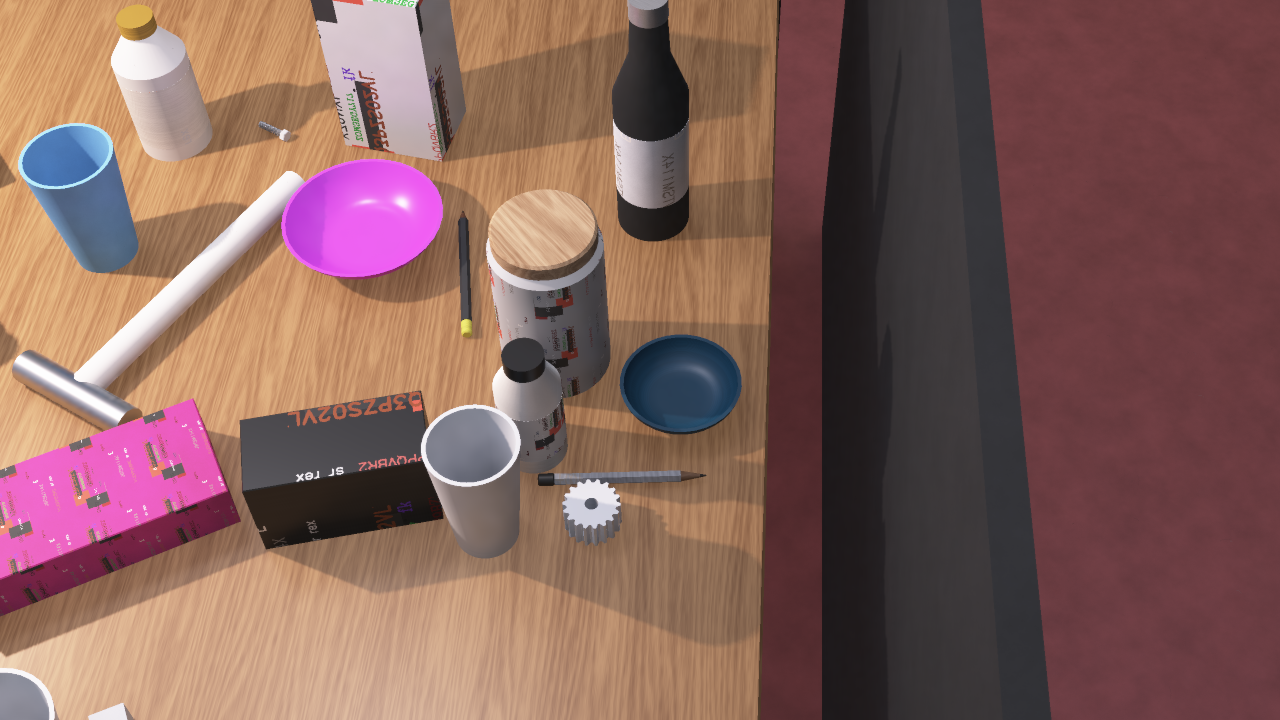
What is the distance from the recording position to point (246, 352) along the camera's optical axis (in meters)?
1.219

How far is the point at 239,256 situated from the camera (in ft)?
4.160

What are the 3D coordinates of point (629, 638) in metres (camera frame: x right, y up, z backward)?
(-0.007, -0.191, -1.056)

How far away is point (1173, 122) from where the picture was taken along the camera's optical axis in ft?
7.830

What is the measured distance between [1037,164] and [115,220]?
151.6 cm

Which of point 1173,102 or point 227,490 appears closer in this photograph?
point 227,490

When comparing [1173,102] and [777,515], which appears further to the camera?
[1173,102]

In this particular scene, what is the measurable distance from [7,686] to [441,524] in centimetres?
30.6

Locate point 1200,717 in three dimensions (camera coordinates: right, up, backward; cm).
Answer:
(65.0, -41.5, -178.4)

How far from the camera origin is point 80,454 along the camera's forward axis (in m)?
1.111

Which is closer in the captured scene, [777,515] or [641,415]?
[641,415]

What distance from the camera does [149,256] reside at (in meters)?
1.284

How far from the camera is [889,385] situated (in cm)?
116.8

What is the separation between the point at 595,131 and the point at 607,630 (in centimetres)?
49.3

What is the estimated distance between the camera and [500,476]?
39.78 inches

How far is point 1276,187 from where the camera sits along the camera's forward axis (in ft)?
7.535

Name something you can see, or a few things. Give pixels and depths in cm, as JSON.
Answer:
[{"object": "bowl", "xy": [362, 218], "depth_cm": 130.0}, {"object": "bottle", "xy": [532, 404], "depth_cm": 107.8}]

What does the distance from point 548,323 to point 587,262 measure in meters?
0.056
